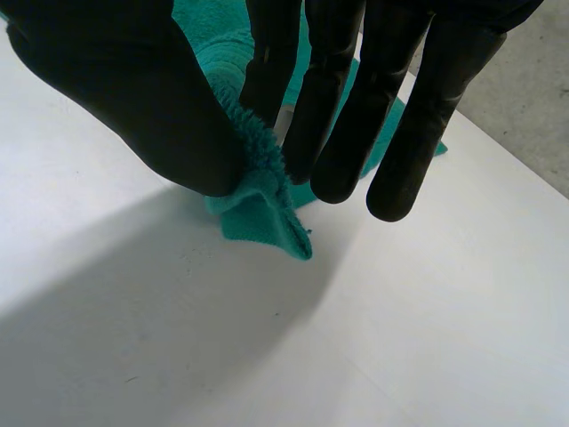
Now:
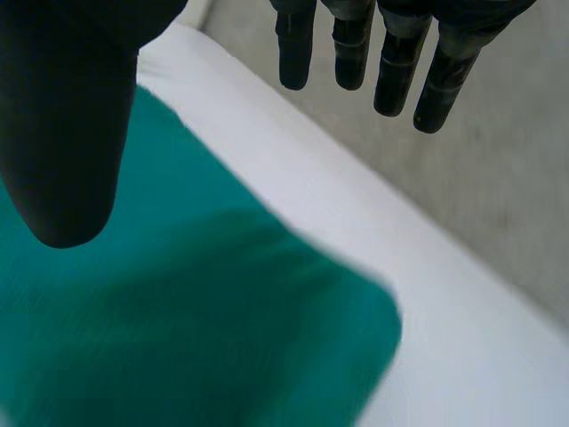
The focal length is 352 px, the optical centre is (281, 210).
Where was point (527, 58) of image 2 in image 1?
out of view
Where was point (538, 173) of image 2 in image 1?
out of view
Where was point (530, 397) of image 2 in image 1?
[440, 168]
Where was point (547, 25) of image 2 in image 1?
out of view
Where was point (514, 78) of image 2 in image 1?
out of view
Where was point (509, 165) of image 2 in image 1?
out of view
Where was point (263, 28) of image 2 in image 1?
out of view
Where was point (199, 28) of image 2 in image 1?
out of view
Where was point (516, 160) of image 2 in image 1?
out of view
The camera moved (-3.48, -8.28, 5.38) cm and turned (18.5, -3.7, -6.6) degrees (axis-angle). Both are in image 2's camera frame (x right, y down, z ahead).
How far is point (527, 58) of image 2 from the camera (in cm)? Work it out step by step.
In image 1: out of view, so can't triangulate
Depth ~ 48.9 cm
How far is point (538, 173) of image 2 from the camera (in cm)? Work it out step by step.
In image 1: out of view, so can't triangulate
Depth ~ 49.7 cm
